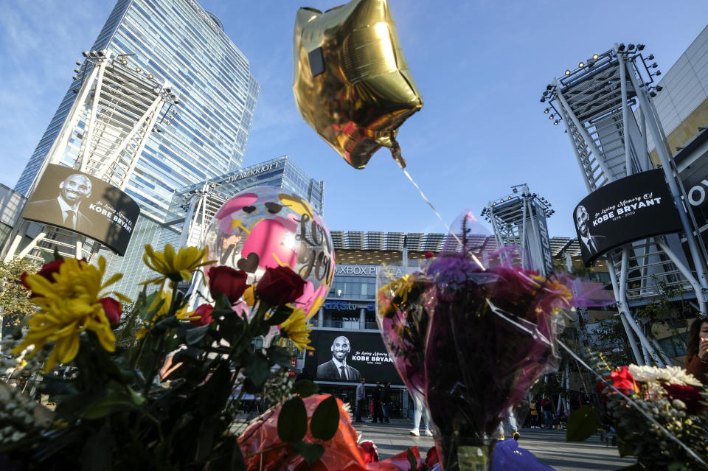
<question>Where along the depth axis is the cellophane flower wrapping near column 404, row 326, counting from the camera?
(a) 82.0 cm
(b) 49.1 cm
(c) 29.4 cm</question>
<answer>a</answer>
